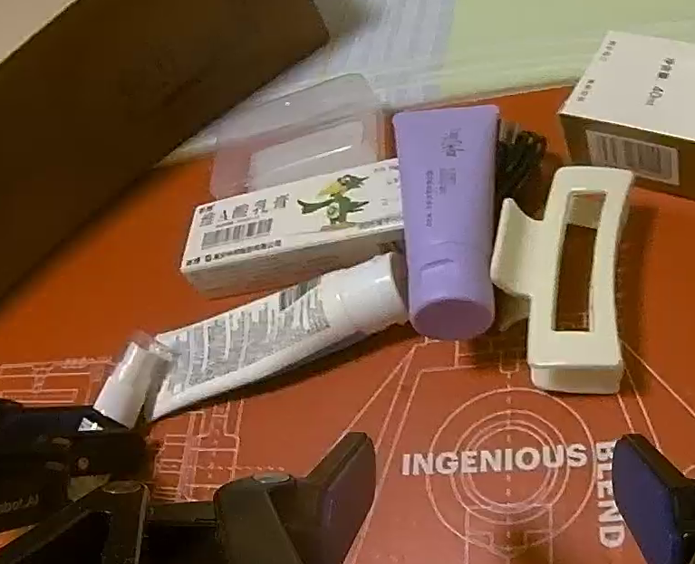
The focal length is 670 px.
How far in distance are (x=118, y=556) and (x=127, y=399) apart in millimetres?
232

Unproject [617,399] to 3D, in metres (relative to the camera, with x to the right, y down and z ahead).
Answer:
(0.093, 0.042, 0.221)

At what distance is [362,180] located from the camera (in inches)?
11.49

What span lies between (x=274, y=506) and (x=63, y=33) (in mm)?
309

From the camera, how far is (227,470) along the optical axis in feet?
0.895

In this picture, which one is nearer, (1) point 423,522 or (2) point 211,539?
(2) point 211,539

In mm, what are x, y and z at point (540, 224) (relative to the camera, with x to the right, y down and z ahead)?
(71, -21, 243)

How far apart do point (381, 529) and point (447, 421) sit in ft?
0.154

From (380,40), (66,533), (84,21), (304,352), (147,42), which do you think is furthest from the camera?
(380,40)

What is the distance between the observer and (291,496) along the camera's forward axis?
0.330 ft

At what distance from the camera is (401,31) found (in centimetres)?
38.0

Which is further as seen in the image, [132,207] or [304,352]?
[132,207]

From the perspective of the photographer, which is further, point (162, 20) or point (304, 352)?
point (162, 20)

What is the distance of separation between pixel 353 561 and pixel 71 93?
0.279 m

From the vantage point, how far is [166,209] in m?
0.381

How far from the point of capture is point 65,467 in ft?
0.748

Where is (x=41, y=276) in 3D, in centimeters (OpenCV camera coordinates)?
(-19.7, -0.3, 40.1)

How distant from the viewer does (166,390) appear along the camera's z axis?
30.0 cm

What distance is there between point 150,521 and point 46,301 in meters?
0.336

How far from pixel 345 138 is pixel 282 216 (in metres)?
0.067

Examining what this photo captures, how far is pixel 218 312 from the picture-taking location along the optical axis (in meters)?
0.321

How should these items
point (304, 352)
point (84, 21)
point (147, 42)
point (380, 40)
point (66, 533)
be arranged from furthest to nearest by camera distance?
point (380, 40)
point (147, 42)
point (84, 21)
point (304, 352)
point (66, 533)

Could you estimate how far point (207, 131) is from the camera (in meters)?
0.399
